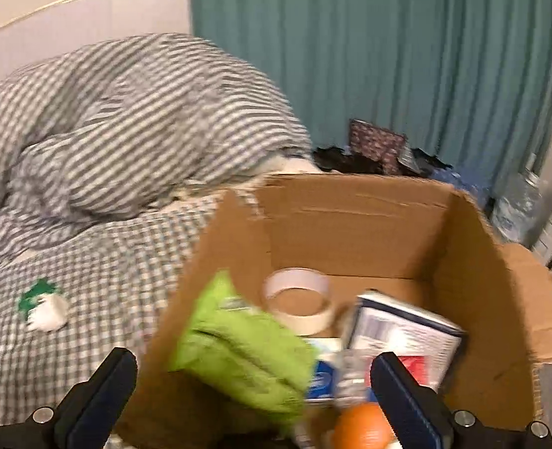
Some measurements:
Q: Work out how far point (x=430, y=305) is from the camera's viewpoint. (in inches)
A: The camera is 13.4 inches from point (x=430, y=305).
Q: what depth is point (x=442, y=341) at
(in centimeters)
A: The camera is 24.5 centimeters from point (x=442, y=341).
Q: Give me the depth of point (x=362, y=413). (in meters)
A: I'd say 0.193 meters.
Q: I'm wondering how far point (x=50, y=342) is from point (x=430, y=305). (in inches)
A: They're about 20.4 inches apart.
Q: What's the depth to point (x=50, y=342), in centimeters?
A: 32.1 centimeters or so.
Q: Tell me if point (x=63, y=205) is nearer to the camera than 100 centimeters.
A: yes
